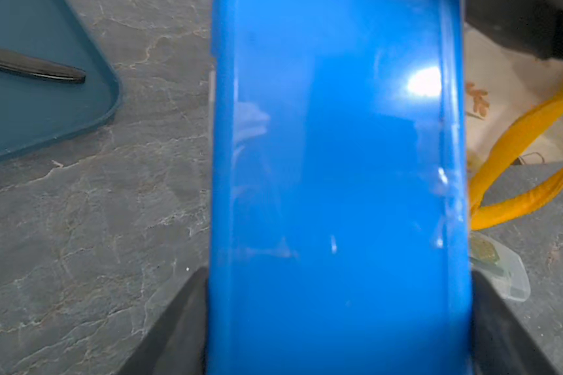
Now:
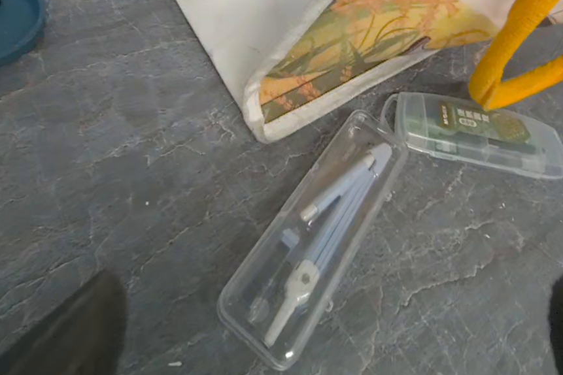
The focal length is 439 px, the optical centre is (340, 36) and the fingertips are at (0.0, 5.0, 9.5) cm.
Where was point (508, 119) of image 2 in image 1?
[481, 241]
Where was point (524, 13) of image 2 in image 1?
[502, 153]
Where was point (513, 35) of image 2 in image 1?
[492, 169]
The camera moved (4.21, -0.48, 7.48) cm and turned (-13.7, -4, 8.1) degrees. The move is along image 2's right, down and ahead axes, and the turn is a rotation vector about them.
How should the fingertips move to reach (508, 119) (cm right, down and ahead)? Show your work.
Match in image 1: (481, 241)
Lens distortion: small
Without the rotation = (481, 241) rotated by (13.7, 4, -8.1) degrees = (523, 106)
Shift in x = 523 − 508 = 15 px
Pixels from centre = 523 − 340 = 183 px
Depth = (focal length × move right − pixels from centre × move ahead) ÷ shift = (439 × 4.21 − 183 × 7.48) ÷ 15 = (1848.19 − 1368.84) ÷ 15 = 479.35 ÷ 15 = 32.0 cm
Right of the camera ≈ 12.3 cm
Down from the camera ≈ 5.7 cm
From the fingertips = (right, down, depth) − fingertips = (12.3, 5.7, 32.0) − (0.0, 5.0, 9.5) = (12.3, 0.7, 22.5) cm
Would the fingertips close on that exact spot? no
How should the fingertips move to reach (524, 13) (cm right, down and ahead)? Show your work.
Match in image 1: (502, 153)
Lens distortion: small
Without the rotation = (502, 153) rotated by (13.7, 4, -8.1) degrees = (540, 22)
Shift in x = 540 − 524 = 16 px
Pixels from centre = 540 − 340 = 200 px
Depth = (focal length × move right − pixels from centre × move ahead) ÷ shift = (439 × 4.21 − 200 × 7.48) ÷ 16 = (1848.19 − 1496) ÷ 16 = 352.19 ÷ 16 = 22.0 cm
Right of the camera = (x − centre x) × depth ÷ focal length = (524 − 340) × 22.0 ÷ 439 = 9.2 cm
Down from the camera = (y − centre y) × depth ÷ focal length = (13 − 36) × 22.0 ÷ 439 = -1.2 cm
From the fingertips = (right, down, depth) − fingertips = (9.2, -1.2, 22.0) − (0.0, 5.0, 9.5) = (9.2, -6.2, 12.5) cm
Would the fingertips close on that exact spot? no
